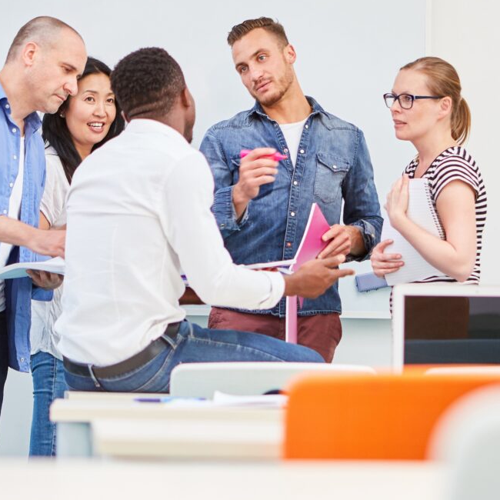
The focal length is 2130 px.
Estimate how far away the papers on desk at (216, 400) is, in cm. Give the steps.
Edge pixels: (135, 398), (285, 397)
Real size ≈ 31.0 cm
Apparent size = sqrt((285 - 135)^2 + (398 - 397)^2) = 150 px
Distance from the camera = focal length * real size / apparent size = 2130 * 31.0 / 150 = 440.2 cm
